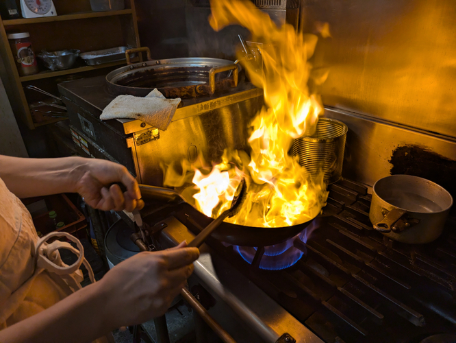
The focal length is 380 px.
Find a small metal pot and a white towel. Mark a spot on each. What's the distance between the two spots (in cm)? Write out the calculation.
Small metal pot: pixel (409, 208), depth ~ 95.5 cm
White towel: pixel (143, 109), depth ~ 94.1 cm
Offset in the image plane ~ 71.4 cm
Depth offset = 95.5 - 94.1 = 1.4 cm
Distance = sqrt(offset in the image plane**2 + depth offset**2) = sqrt(71.4**2 + 1.4**2) = 71.4 cm
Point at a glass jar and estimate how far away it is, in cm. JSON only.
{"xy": [23, 53], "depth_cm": 156.4}
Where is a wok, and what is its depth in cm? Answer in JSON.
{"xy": [224, 227], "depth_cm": 81.7}
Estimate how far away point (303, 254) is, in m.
0.887
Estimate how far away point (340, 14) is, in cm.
107.3
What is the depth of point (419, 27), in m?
0.936
